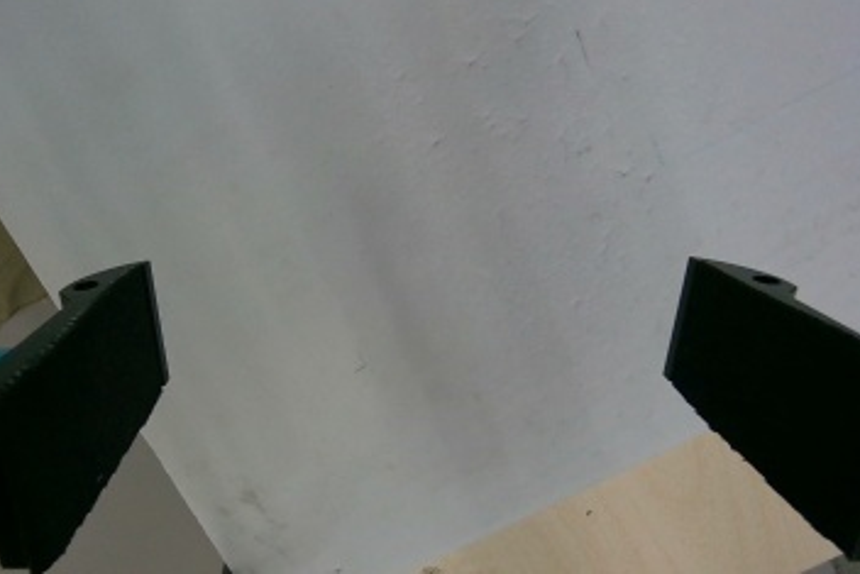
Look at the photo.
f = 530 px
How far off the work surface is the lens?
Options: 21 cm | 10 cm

21 cm

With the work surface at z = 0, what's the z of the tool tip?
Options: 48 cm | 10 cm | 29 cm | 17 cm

10 cm

